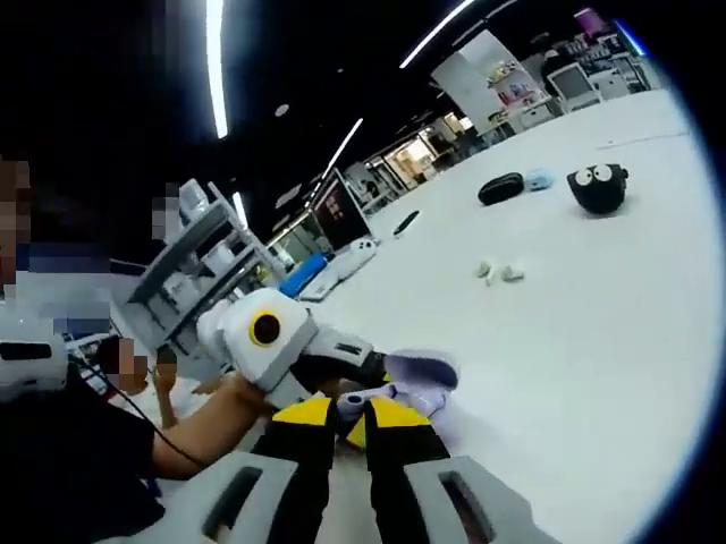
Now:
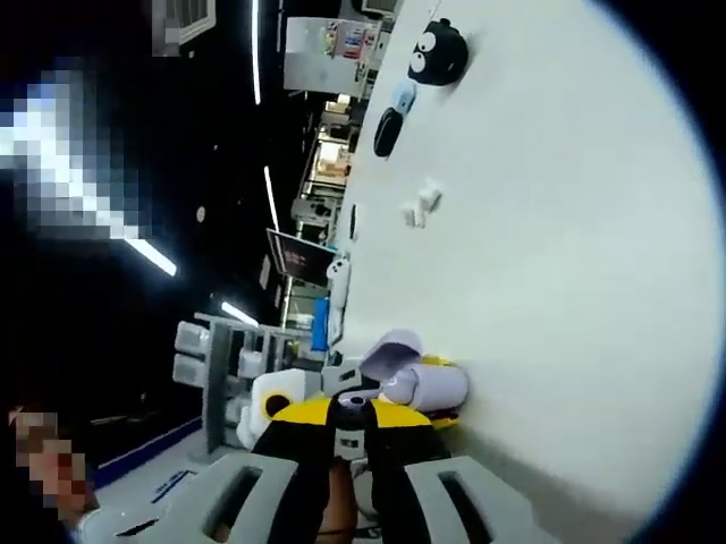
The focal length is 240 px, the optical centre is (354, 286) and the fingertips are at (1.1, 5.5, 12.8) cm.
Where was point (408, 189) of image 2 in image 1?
[493, 249]
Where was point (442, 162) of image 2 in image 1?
[543, 255]
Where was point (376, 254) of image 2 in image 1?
[418, 267]
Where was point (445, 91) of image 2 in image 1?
[583, 211]
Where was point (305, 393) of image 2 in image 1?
[295, 334]
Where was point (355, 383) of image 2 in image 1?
[354, 361]
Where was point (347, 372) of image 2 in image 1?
[347, 344]
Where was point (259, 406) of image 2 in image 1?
[247, 320]
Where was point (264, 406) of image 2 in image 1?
[254, 323]
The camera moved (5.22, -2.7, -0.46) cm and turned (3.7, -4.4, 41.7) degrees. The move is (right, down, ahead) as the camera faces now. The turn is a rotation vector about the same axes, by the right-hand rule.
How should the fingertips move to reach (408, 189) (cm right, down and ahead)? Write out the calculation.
Same point in image 1: (493, 249)
Lens distortion: too large to triangulate
Depth: about 24.3 cm
Right of the camera: about 6.0 cm
Down from the camera: about -10.6 cm
From the fingertips = (right, down, depth) - fingertips = (6.0, -10.6, 24.3) - (1.1, 5.5, 12.8) = (4.9, -16.1, 11.5) cm
Would closing now pinch that exact spot? no
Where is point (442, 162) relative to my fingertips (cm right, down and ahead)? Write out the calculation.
Same point in image 1: (543, 255)
Lens distortion: too large to triangulate
Depth: about 16.5 cm
Right of the camera: about 7.1 cm
Down from the camera: about -10.0 cm
From the fingertips = (right, down, depth) - fingertips = (7.1, -10.0, 16.5) - (1.1, 5.5, 12.8) = (6.0, -15.5, 3.7) cm
Would closing now pinch that exact spot? no
